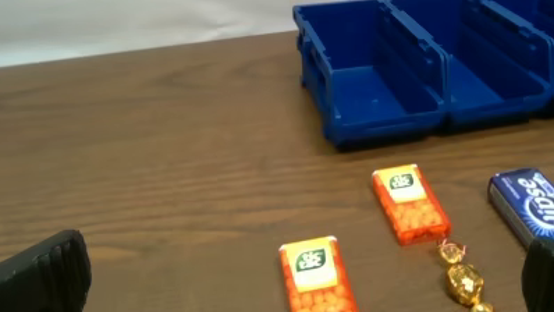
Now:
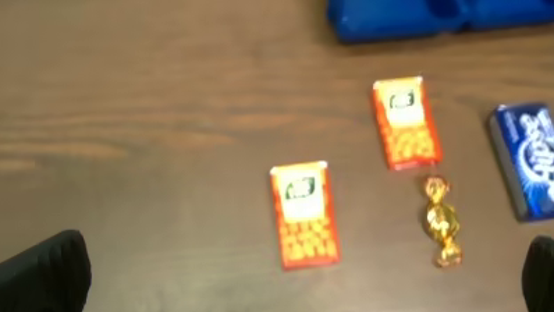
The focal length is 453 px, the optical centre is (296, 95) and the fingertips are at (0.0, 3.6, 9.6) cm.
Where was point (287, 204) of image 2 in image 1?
[298, 275]
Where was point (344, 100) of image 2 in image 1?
[348, 194]
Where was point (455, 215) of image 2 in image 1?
[477, 272]
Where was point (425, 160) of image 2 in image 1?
[435, 233]
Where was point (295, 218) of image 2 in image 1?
[308, 288]
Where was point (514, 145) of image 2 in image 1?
[517, 203]
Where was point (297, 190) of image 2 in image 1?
[307, 262]
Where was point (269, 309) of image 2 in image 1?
out of view
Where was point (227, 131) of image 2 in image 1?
[236, 227]
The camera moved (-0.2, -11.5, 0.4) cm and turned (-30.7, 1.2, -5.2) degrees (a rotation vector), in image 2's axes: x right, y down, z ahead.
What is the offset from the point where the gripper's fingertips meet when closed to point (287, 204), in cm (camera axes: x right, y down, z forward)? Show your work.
In image 1: (298, 275)
Lens distortion: small
Corrected for the turn = (298, 275) rotated by (30.7, -1.2, 5.2) degrees = (284, 22)
Disparity in y = 22 − 204 = -182 px
Pixels from centre = 22 − 95 = -73 px
Depth = (focal length × move down − pixels from centre × move ahead) ÷ disparity = (453 × (-11.5) − (-73) × 0.4) ÷ (-182) = (-5209.5 − (-29.2)) ÷ (-182) = -5180.3 ÷ (-182) = 28.5 cm
Right of the camera = (x − centre x) × depth ÷ focal length = (287 − 296) × 28.5 ÷ 453 = -0.6 cm
Down from the camera = (y − centre y) × depth ÷ focal length = (204 − 95) × 28.5 ÷ 453 = 6.9 cm
Offset = (right, down, depth) − fingertips = (-0.6, 6.9, 28.5) − (0.0, 3.6, 9.6) = (-0.6, 3.3, 18.9) cm
Between the fingers? no
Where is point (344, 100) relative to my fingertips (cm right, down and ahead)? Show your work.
In image 1: (348, 194)
Lens distortion: small
Corrected for the turn = (348, 194) rotated by (30.7, -1.2, 5.2) degrees = (342, -51)
Disparity in y = -51 − 100 = -151 px
Pixels from centre = -51 − 95 = -146 px
Depth = (focal length × move down − pixels from centre × move ahead) ÷ disparity = (453 × (-11.5) − (-146) × 0.4) ÷ (-151) = (-5209.5 − (-58.4)) ÷ (-151) = -5151.1 ÷ (-151) = 34.1 cm
Right of the camera = (x − centre x) × depth ÷ focal length = (344 − 296) × 34.1 ÷ 453 = 3.6 cm
Down from the camera = (y − centre y) × depth ÷ focal length = (100 − 95) × 34.1 ÷ 453 = 0.4 cm
Offset = (right, down, depth) − fingertips = (3.6, 0.4, 34.1) − (0.0, 3.6, 9.6) = (3.6, -3.2, 24.5) cm
Between the fingers? no
